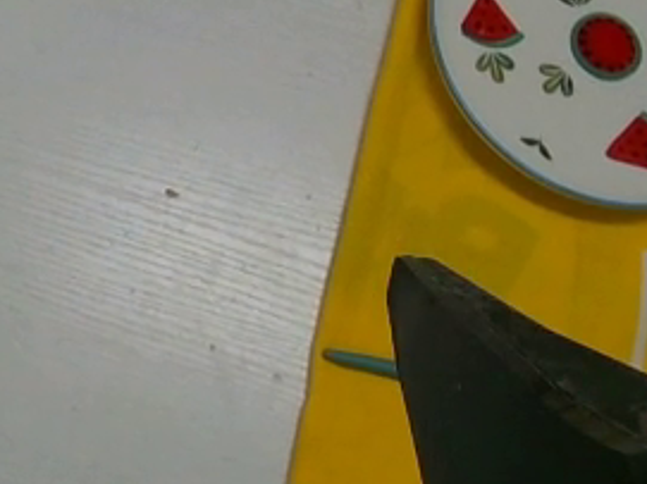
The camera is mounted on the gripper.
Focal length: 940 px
farther from camera: the spot at pixel (x=103, y=13) or the spot at pixel (x=629, y=411)? -> spot at pixel (x=103, y=13)
Distance of the spot at pixel (x=629, y=411) relative to the spot at pixel (x=103, y=13) in centimetres? Leave out the unit. -> 44.3
dist the spot at pixel (x=46, y=222) to the spot at pixel (x=528, y=268) in centimetres? Leave out the unit. -> 24.7
Work out how far the spot at pixel (x=118, y=320) is from the camera's viewpoint. Measure in centimetres. Leave out the unit. -> 45.2
What distance separates the spot at pixel (x=368, y=258) from the camera in centimetres? Leave out the unit. -> 48.7
depth from camera for the spot at pixel (x=242, y=70)
Measure in centimetres. Leave out the unit. -> 49.8
the depth at the spot at pixel (x=528, y=268) in centimetres? Leave out the unit. -> 50.6
